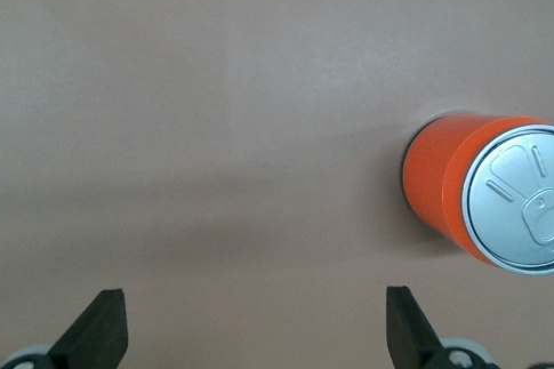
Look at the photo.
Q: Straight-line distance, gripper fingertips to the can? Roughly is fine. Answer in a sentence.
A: Measured from the fingertips, the can is 405 mm away.
